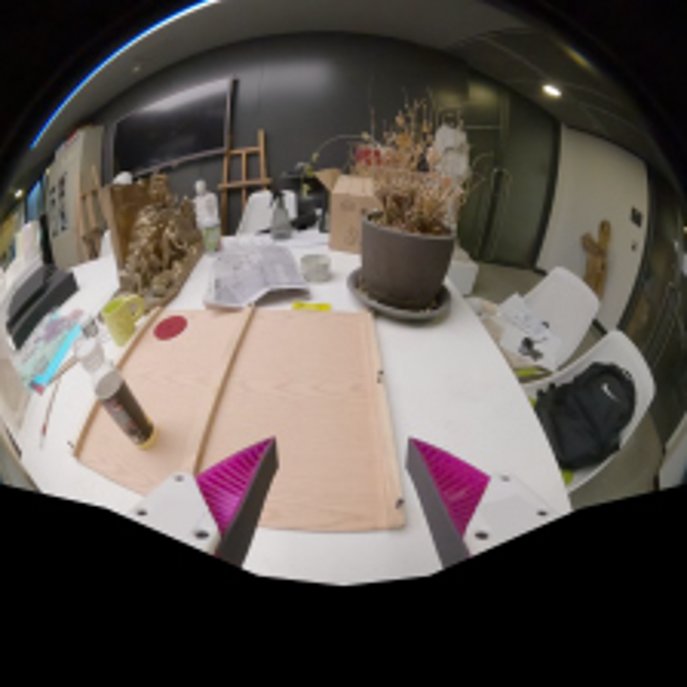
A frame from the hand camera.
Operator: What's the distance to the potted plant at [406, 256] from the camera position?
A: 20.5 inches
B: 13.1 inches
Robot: A: 20.5 inches
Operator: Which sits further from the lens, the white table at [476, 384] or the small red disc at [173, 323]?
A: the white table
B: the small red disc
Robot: B: the small red disc
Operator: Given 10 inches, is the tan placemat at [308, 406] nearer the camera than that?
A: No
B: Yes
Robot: A: No
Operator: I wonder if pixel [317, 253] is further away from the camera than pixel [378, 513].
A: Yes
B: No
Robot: A: Yes
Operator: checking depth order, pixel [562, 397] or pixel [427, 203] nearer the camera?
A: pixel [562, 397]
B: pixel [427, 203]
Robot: B: pixel [427, 203]
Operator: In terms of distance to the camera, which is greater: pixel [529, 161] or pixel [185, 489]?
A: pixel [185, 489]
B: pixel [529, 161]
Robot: B: pixel [529, 161]
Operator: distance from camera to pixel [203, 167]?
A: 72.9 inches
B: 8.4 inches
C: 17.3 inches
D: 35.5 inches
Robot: A: 72.9 inches
